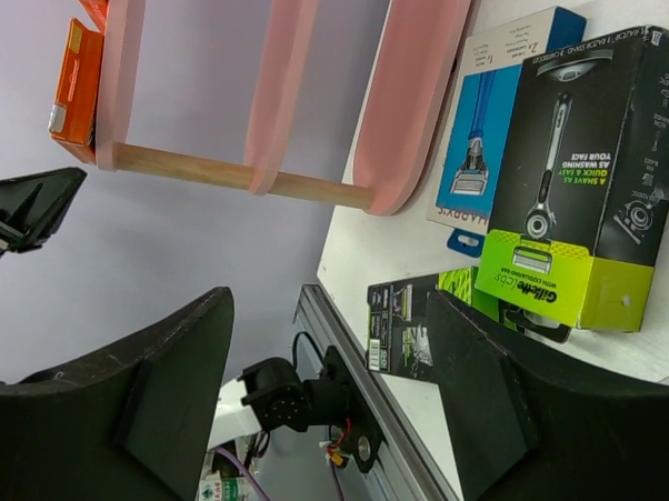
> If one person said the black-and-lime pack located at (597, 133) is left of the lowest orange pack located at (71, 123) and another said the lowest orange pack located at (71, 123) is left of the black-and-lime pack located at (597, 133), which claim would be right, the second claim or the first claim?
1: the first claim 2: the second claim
2: the second claim
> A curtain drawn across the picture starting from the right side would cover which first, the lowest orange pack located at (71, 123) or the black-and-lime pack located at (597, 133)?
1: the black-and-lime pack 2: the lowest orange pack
1: the black-and-lime pack
